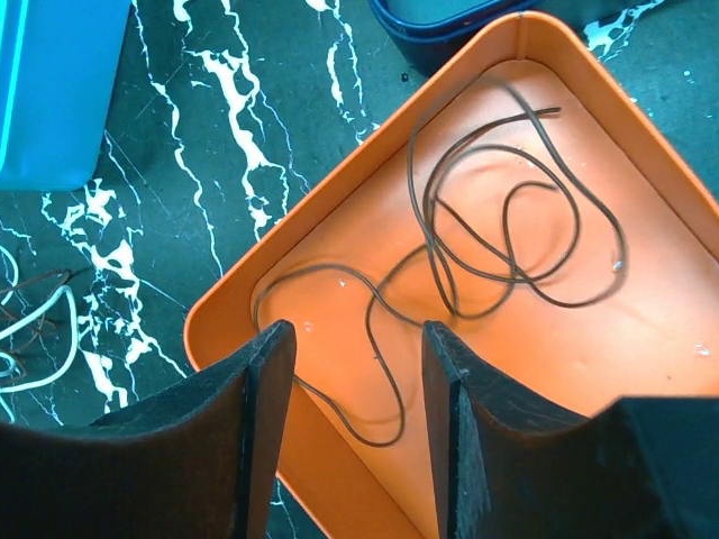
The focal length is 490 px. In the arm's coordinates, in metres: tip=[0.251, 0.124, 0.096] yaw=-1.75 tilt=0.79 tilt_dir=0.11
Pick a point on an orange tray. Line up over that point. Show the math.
Orange tray: at (708, 330)
Where the gripper would land: (410, 291)
Gap right in the picture ≈ 0.125 m
Gap up in the picture ≈ -0.013 m
Picture right, in the arm's axes = (cos(yaw), sin(yaw)) = (cos(-1.75), sin(-1.75)) = (-0.178, -0.984)
Picture up, in the arm's axes = (-sin(yaw), cos(yaw)) = (0.984, -0.178)
Move = gap right × picture right + gap up × picture up = 0.125 × (-0.178, -0.984) + (-0.013) × (0.984, -0.178) = (-0.035, -0.121) m
Goal = tip + move = (0.251, 0.124) + (-0.035, -0.121) = (0.216, 0.003) m
Distance to move = √((-0.035)² + (-0.121)²) = 0.126 m
Lined up before moving (within 0.02 m)? 0.126 ≥ 0.02, so no
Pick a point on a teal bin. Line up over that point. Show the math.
Teal bin: at (10, 61)
Where the gripper would land: (410, 291)
Gap right in the picture ≈ -0.160 m
Gap up in the picture ≈ 0.101 m
Picture right, in the arm's axes = (cos(yaw), sin(yaw)) = (cos(-1.75), sin(-1.75)) = (-0.178, -0.984)
Picture up, in the arm's axes = (-sin(yaw), cos(yaw)) = (0.984, -0.178)
Move = gap right × picture right + gap up × picture up = -0.160 × (-0.178, -0.984) + 0.101 × (0.984, -0.178) = (0.128, 0.139) m
Goal = tip + move = (0.251, 0.124) + (0.128, 0.139) = (0.379, 0.263) m
Distance to move = √(0.128² + 0.139²) = 0.189 m
Lined up before moving (within 0.02 m)? 0.189 ≥ 0.02, so no
